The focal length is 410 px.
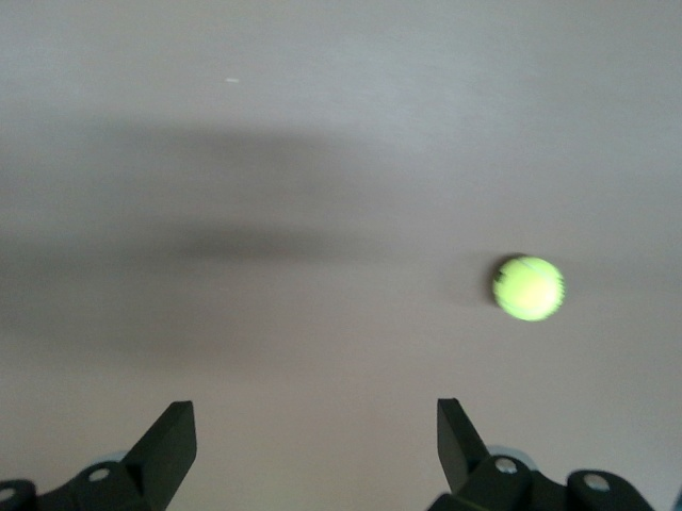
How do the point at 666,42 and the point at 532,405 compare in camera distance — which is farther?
the point at 532,405

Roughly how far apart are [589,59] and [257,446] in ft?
1.91

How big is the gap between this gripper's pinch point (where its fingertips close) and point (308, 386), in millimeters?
361

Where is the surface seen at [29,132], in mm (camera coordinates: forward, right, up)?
(399, -307, 122)

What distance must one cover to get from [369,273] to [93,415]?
38.4cm

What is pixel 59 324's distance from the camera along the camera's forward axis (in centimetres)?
46.4

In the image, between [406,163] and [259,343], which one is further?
[259,343]

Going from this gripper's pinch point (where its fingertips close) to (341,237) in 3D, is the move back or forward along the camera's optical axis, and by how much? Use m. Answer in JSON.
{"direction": "forward", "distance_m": 0.286}

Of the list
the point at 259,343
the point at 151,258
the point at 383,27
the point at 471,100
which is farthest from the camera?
the point at 259,343

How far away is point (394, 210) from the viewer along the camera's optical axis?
44.4 centimetres

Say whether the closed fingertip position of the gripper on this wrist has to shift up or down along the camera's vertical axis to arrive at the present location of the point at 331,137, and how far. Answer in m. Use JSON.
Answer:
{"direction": "up", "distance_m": 0.180}

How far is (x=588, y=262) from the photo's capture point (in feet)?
1.55

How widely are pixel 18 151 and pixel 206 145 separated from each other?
18.4 centimetres

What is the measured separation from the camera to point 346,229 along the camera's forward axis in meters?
0.45

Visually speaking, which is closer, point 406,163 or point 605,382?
point 406,163

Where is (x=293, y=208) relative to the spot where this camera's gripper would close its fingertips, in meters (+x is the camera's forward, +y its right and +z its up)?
(0.274, -0.042, 0.112)

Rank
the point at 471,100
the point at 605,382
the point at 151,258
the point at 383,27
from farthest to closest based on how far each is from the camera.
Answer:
the point at 605,382, the point at 151,258, the point at 471,100, the point at 383,27

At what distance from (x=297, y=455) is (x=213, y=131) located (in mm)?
414

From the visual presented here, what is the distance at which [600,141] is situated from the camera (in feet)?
1.41

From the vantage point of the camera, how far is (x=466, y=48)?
395 millimetres

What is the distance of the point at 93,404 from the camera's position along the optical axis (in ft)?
1.64

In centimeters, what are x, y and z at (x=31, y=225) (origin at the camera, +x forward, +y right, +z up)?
(42.8, -32.7, 3.4)

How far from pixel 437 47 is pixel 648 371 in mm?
479

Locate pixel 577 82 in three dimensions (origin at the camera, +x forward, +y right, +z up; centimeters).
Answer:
(41.0, 23.4, 17.6)

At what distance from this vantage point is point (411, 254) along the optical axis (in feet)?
1.51

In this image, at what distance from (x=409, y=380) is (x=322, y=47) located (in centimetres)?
38.8

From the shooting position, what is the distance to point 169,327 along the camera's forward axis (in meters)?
0.47
